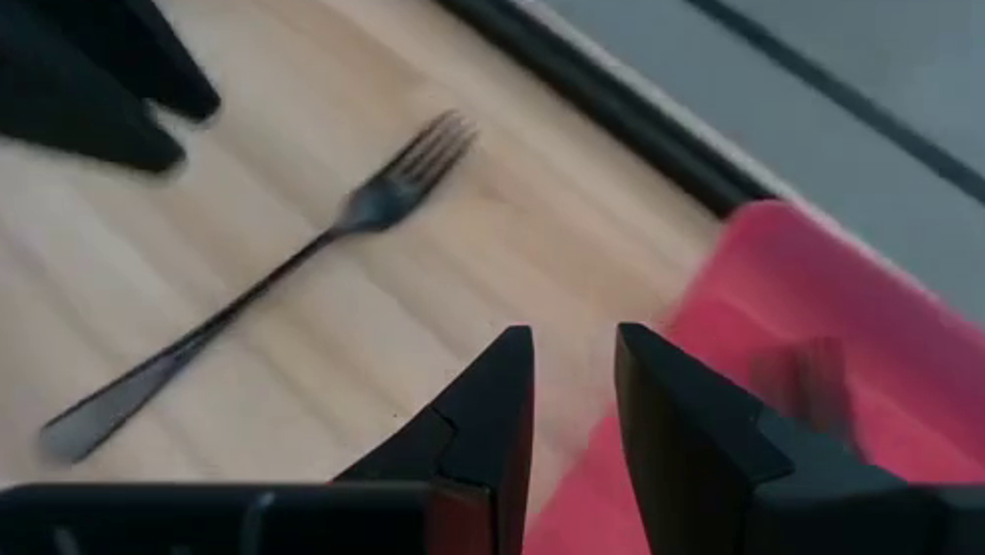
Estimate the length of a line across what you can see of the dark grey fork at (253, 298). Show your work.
Actual size ≈ 21.4 cm
Endpoints: (50, 458), (469, 130)
Apparent size = sqrt((469 - 50)^2 + (458 - 130)^2) = 532 px
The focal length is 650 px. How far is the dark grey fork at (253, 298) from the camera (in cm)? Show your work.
Depth = focal length * actual size / apparent size = 650 * 21.4 / 532 = 26.1 cm
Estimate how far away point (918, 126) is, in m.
1.399
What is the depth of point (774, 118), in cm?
136.5
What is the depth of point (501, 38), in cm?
33.1
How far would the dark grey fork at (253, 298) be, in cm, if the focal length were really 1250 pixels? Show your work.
Depth = focal length * actual size / apparent size = 1250 * 21.4 / 532 = 50.3 cm
